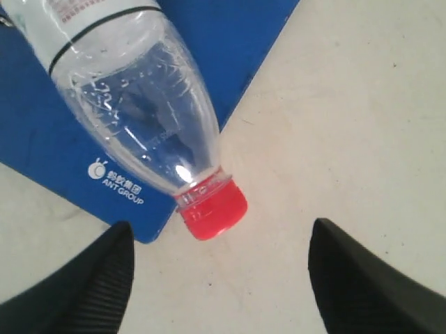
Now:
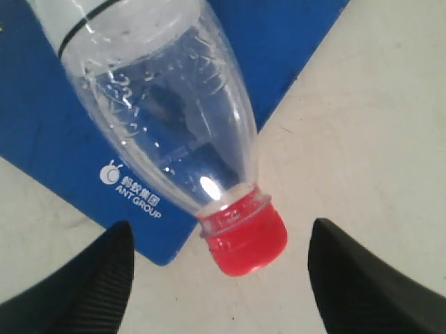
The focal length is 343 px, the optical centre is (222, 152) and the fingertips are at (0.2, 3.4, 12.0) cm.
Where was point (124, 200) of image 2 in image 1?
[110, 191]
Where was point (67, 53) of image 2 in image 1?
[57, 70]
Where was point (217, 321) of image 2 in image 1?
[197, 288]
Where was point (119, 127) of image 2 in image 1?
[103, 128]
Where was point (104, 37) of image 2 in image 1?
[87, 55]
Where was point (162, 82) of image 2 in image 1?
[136, 88]
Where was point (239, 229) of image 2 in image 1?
[206, 201]
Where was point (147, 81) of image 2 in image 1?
[123, 87]
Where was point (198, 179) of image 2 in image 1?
[170, 162]
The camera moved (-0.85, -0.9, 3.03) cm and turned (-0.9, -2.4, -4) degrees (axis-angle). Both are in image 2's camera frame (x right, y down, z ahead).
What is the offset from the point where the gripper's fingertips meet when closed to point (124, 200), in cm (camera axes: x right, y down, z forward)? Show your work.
Same point in image 1: (110, 191)
Lens distortion: small
Without the rotation = (110, 191) rotated by (0.9, 2.4, 4) degrees = (124, 178)
Disparity in y = 178 − 200 = -22 px
Pixels from centre = 178 − 152 = 26 px
Depth = (focal length × move down − pixels from centre × move ahead) ÷ disparity = (343 × (-0.9) − 26 × 3.03) ÷ (-22) = (-308.7 − 78.78) ÷ (-22) = -387.48 ÷ (-22) = 17.6 cm
Right of the camera = (x − centre x) × depth ÷ focal length = (124 − 222) × 17.6 ÷ 343 = -5.0 cm
Down from the camera = (y − centre y) × depth ÷ focal length = (200 − 152) × 17.6 ÷ 343 = 2.5 cm
Offset = (right, down, depth) − fingertips = (-5.0, 2.5, 17.6) − (0.2, 3.4, 12.0) = (-5.2, -0.9, 5.6) cm
Would closing now pinch that exact spot? no
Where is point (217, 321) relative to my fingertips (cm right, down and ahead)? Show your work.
Same point in image 1: (197, 288)
Lens distortion: small
Without the rotation = (197, 288) rotated by (0.9, 2.4, 4) degrees = (202, 280)
Disparity in y = 280 − 321 = -41 px
Pixels from centre = 280 − 152 = 128 px
Depth = (focal length × move down − pixels from centre × move ahead) ÷ disparity = (343 × (-0.9) − 128 × 3.03) ÷ (-41) = (-308.7 − 387.84) ÷ (-41) = -696.54 ÷ (-41) = 17.0 cm
Right of the camera = (x − centre x) × depth ÷ focal length = (217 − 222) × 17.0 ÷ 343 = -0.2 cm
Down from the camera = (y − centre y) × depth ÷ focal length = (321 − 152) × 17.0 ÷ 343 = 8.4 cm
Offset = (right, down, depth) − fingertips = (-0.2, 8.4, 17.0) − (0.2, 3.4, 12.0) = (-0.4, 5.0, 5.0) cm
Would closing now pinch that exact spot? no
